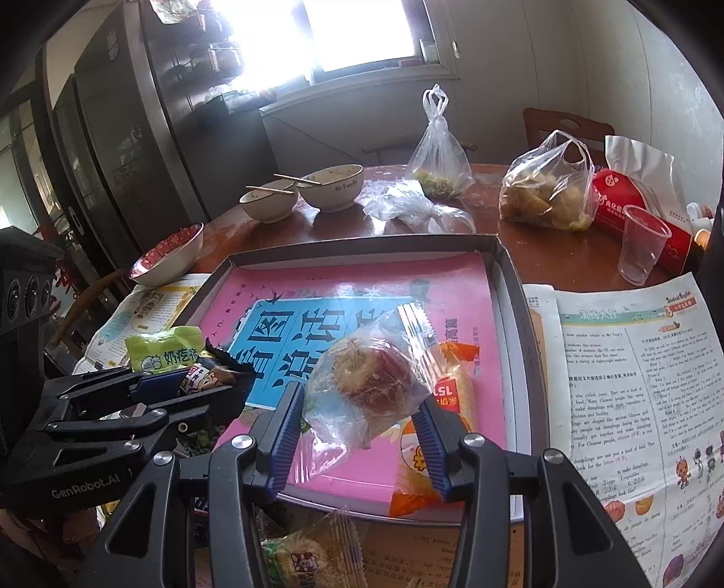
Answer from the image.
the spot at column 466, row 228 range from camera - 0.257 m
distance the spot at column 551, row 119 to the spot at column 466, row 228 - 0.964 m
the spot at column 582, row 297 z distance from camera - 0.200 m
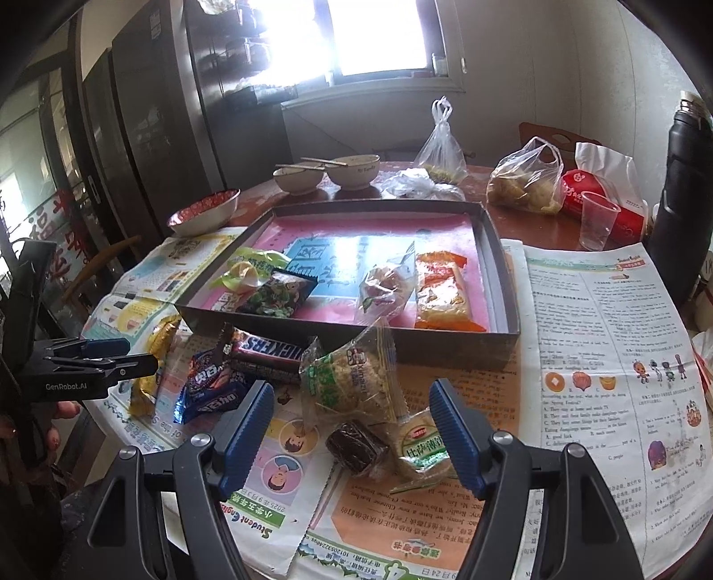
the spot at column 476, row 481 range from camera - 0.063 m
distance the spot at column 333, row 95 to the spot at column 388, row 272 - 1.335 m
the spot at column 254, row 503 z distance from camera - 0.131 m
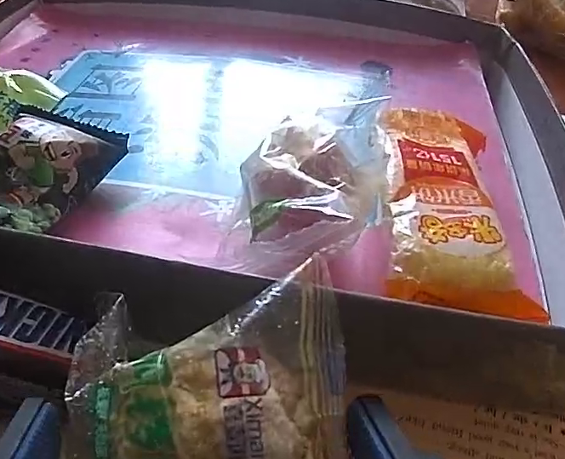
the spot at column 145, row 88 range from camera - 0.243 m
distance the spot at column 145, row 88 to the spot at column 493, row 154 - 0.166 m
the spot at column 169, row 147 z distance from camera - 0.206 m
